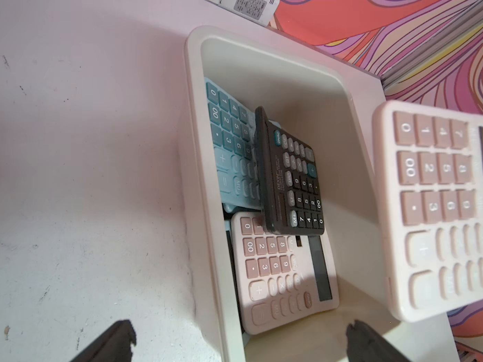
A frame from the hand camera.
Q: how much do we shift the wrist sideways to center the fingers on the blue calculator at pixel (233, 120)
Use cm. Number only. Positive means right.
A: -0.4
Q: how much do we shift the wrist sideways to center the fingers on the black calculator at pixel (286, 157)
Use cm. Number only. Positive means right.
A: 5.6
Q: What's the range from the camera to the blue calculator at pixel (233, 120) in cm? Number only.
A: 25.0
Q: Which way, up or down in its own camera frame, should the end effector shift to point directly at the black calculator at pixel (286, 157)?
A: up
